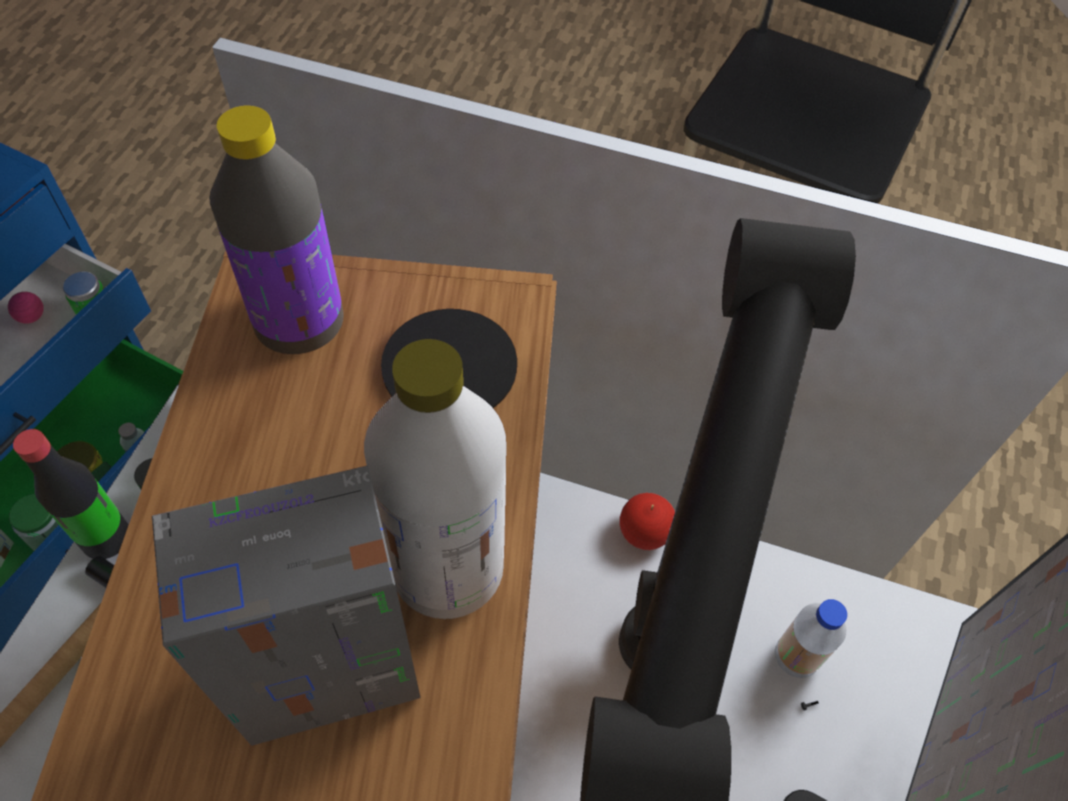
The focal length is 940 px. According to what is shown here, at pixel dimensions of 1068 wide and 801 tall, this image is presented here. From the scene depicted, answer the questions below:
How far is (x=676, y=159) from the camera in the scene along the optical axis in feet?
3.55

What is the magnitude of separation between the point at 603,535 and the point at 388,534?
727mm

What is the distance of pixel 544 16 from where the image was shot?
292.4 centimetres

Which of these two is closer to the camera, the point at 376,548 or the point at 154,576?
the point at 376,548

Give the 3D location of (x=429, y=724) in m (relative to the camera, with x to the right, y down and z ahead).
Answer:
(-0.059, 0.182, 0.528)

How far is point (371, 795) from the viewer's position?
19.95 inches

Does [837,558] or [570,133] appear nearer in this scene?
[570,133]

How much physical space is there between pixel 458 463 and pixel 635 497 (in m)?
0.76

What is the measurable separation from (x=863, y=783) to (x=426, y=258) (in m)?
0.87

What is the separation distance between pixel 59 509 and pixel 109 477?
707 mm

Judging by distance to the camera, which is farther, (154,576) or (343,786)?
(154,576)

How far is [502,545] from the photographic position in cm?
53.8

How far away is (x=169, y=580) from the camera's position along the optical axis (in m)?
0.39

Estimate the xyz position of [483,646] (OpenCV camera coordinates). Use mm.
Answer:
(-30, 144, 554)

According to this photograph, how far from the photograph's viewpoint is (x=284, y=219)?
56.2cm

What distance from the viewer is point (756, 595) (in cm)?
115.6

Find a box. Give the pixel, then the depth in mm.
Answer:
[285, 605], 389 mm

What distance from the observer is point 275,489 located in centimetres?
41.8
